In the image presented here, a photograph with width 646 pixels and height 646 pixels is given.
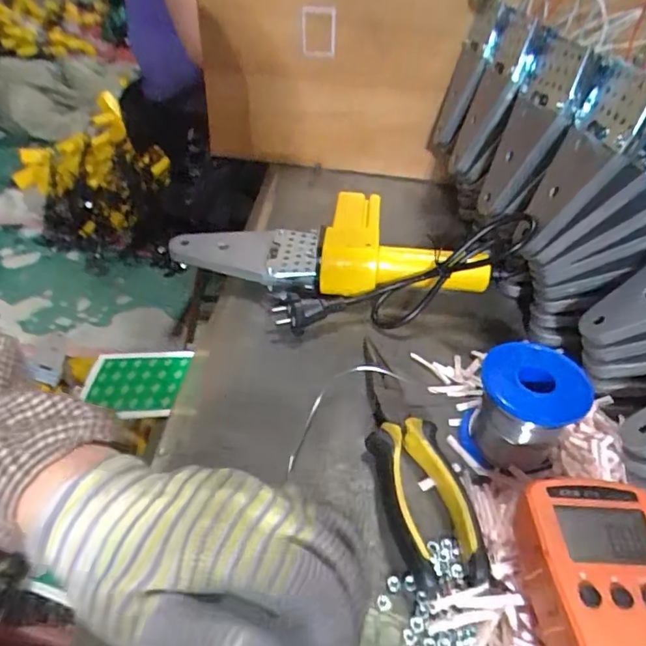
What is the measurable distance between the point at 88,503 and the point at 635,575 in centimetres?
23.4

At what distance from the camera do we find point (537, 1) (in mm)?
404

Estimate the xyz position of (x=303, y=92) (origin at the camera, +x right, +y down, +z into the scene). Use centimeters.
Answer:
(-2.1, -24.9, 56.1)

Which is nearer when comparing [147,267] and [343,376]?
[343,376]

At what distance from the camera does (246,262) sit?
43.6cm

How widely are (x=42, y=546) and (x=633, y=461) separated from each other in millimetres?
312

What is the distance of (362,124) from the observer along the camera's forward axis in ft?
1.904

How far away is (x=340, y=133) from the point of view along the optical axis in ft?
2.008

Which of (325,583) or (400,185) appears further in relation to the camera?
(400,185)

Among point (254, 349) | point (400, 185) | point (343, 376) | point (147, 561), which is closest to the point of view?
point (147, 561)

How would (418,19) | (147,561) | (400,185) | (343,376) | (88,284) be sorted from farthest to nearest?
(88,284)
(400,185)
(418,19)
(343,376)
(147,561)

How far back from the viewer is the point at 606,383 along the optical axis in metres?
0.359

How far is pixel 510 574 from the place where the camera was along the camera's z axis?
0.883ft

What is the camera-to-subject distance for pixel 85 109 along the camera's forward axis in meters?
2.523

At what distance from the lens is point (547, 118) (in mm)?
376

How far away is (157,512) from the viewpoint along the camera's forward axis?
20.4 cm

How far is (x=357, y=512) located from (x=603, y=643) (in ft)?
0.450

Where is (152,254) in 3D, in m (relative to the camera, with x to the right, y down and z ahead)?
(-0.649, -0.258, 1.968)

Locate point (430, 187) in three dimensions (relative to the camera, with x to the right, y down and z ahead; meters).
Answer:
(0.127, -0.161, 0.613)

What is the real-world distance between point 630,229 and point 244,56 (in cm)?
45.1

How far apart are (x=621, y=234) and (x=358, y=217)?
20.2cm

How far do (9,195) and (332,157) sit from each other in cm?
213.8

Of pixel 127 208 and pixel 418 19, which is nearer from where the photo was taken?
pixel 418 19
